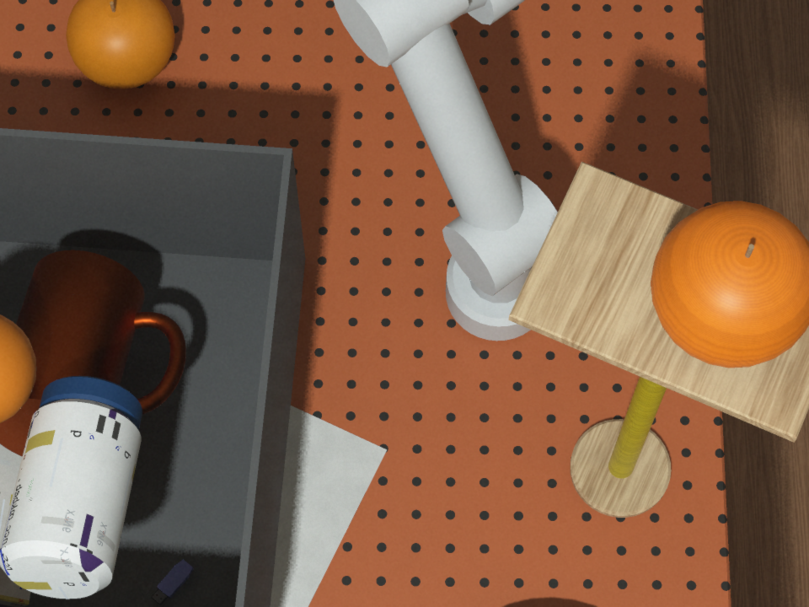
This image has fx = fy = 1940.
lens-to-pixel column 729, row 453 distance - 6.5ft.
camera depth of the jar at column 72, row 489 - 3.4ft.
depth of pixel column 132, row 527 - 4.0ft.
